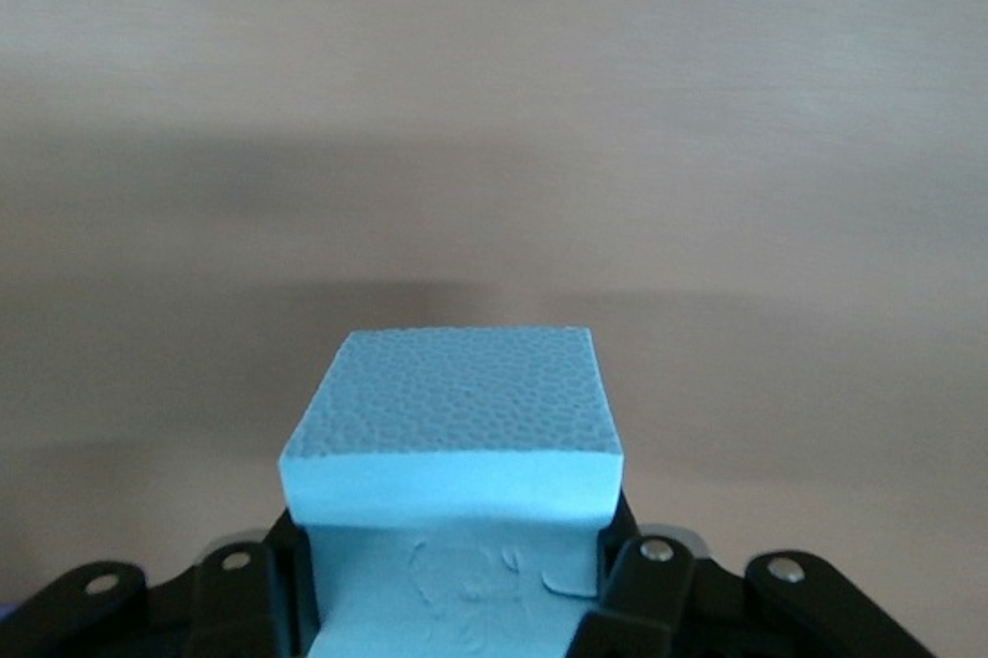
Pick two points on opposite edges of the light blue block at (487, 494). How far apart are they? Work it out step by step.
Real size ≈ 5.6 cm
Opposite edges: (286, 494), (617, 494)
Apparent size = 617 - 286 = 331 px
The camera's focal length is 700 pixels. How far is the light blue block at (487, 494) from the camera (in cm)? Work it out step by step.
Distance = focal length * real size / apparent size = 700 * 5.6 / 331 = 11.8 cm
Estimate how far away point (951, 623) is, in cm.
27.3
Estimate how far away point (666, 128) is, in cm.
24.4
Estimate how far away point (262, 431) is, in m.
0.271
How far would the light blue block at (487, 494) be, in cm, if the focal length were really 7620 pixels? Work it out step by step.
Distance = focal length * real size / apparent size = 7620 * 5.6 / 331 = 128.9 cm
